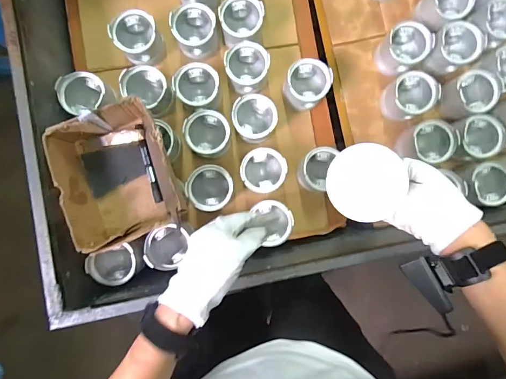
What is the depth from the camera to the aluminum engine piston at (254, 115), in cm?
69.2
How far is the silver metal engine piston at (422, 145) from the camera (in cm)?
69.4
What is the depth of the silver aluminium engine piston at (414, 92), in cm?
69.4
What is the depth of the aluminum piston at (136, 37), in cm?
69.2
